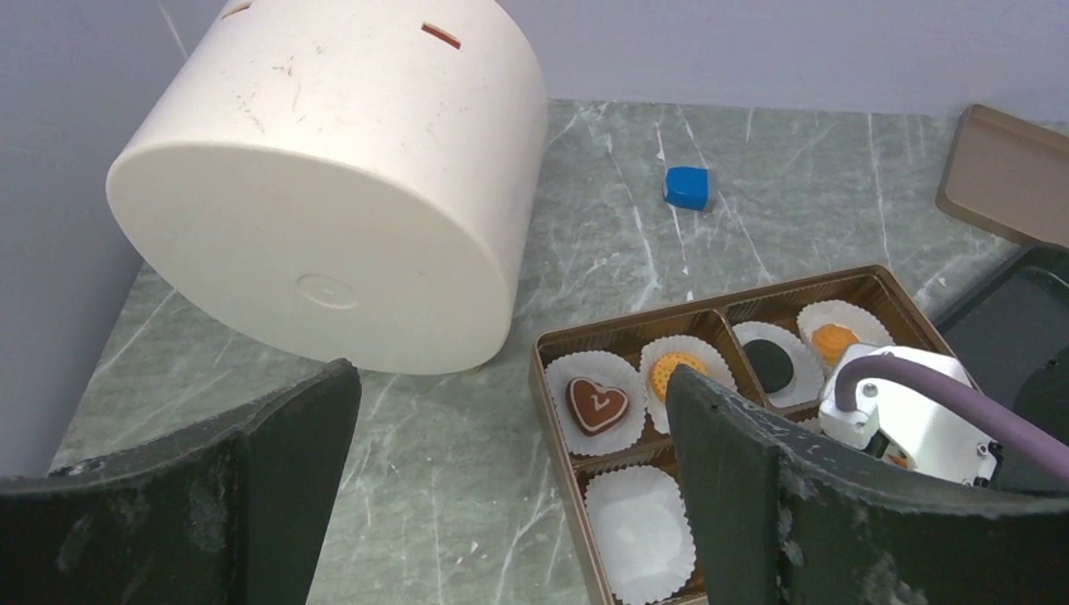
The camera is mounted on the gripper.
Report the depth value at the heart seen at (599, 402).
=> 429 millimeters.
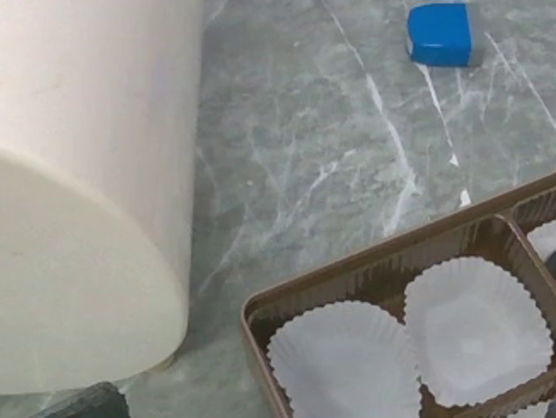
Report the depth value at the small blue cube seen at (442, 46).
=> 500 millimeters.
